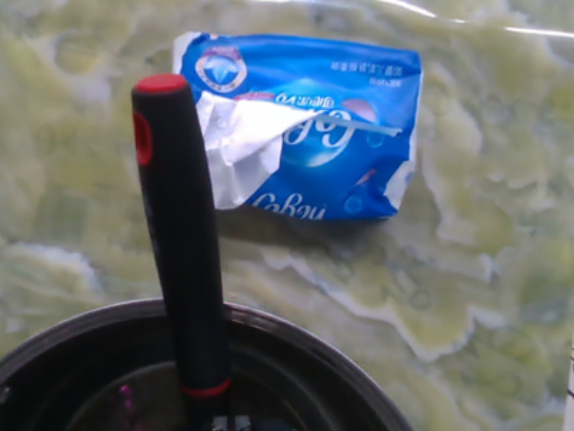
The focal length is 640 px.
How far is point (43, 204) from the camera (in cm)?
40.4
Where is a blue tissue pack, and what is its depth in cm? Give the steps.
Position in the image: (341, 177)
Edges: (284, 212), (300, 37)
Apparent span = √((300 - 284)² + (212 - 37)²) = 176 px
Physical span ≈ 10.4 cm
Distance from the camera = focal length · physical span / apparent span = 640 · 10.4 / 176 = 37.8 cm
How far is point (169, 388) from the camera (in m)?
0.38
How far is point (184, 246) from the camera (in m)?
0.23
